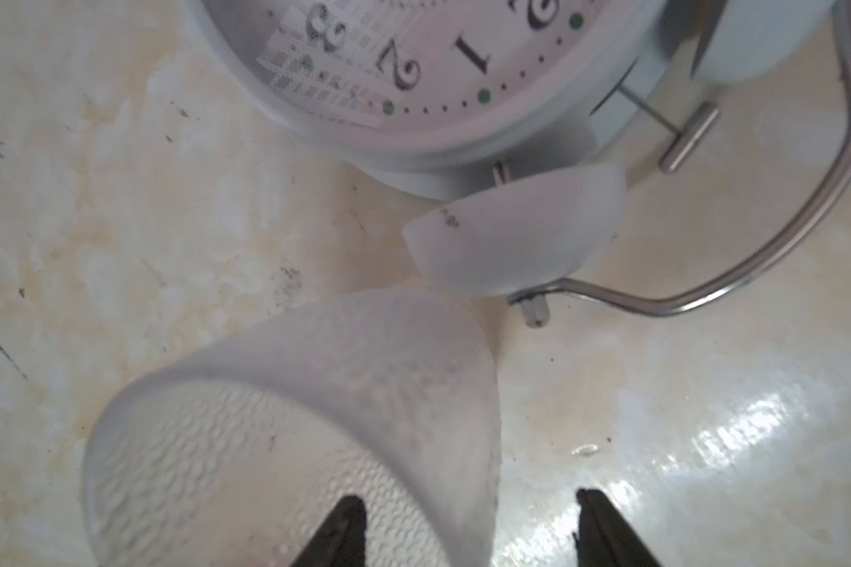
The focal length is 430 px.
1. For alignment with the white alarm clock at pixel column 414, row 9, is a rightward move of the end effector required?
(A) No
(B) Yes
(A)
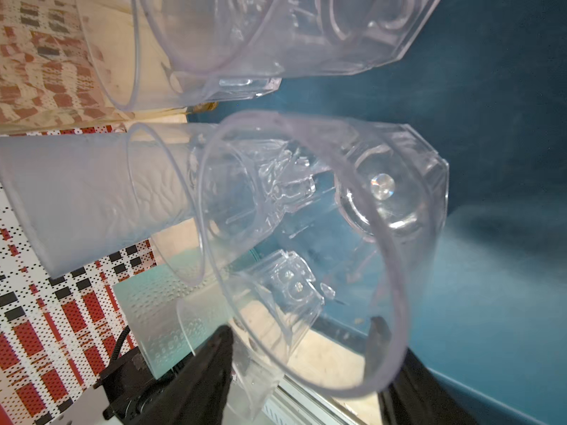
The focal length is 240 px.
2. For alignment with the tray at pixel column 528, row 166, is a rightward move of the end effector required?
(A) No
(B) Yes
(B)
